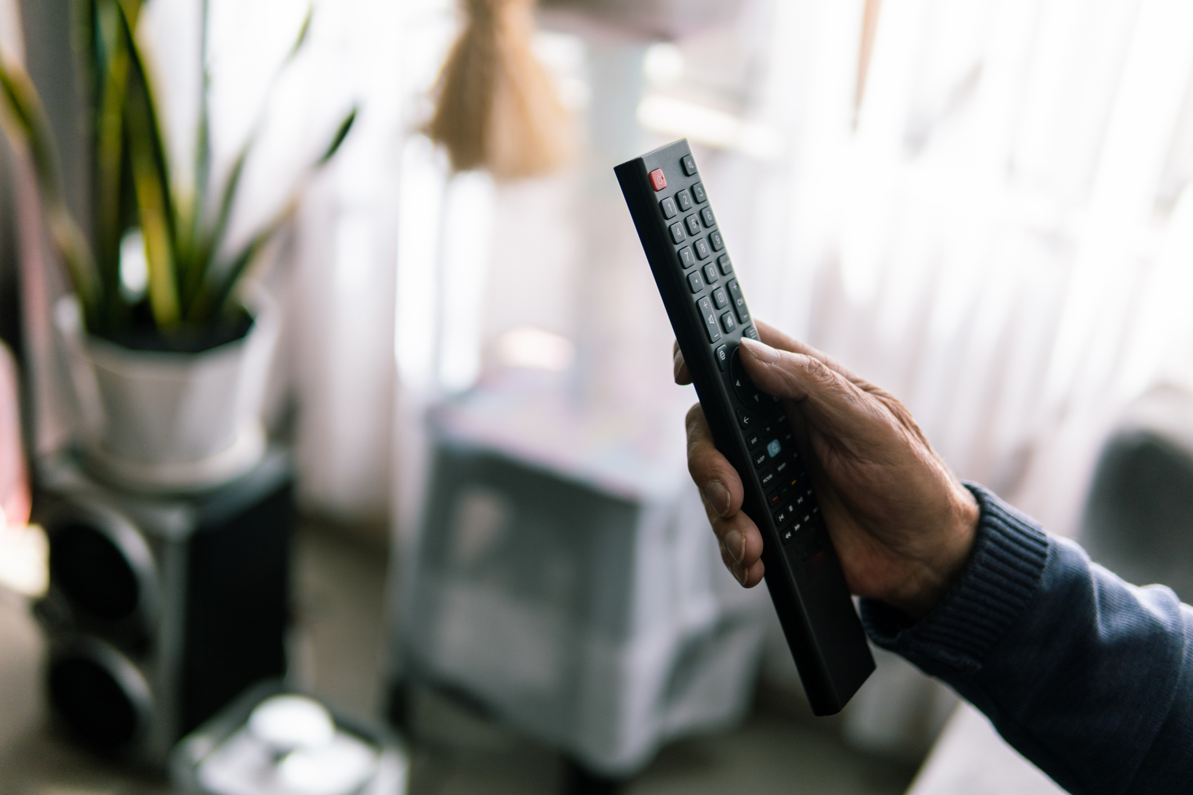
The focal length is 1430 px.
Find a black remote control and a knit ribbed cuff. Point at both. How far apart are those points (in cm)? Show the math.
Black remote control: at (747, 420), depth: about 53.9 cm
Knit ribbed cuff: at (971, 595), depth: about 55.0 cm
Difference across the image: about 11.1 cm
Depth difference = 55.0 - 53.9 = 1.1 cm
Straight-line distance = sqrt(difference across the image^2 + depth difference^2) = sqrt(11.1^2 + 1.1^2) = 11.2 cm
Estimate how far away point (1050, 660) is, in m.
0.560
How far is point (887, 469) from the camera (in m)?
0.565
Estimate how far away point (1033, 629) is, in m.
0.556
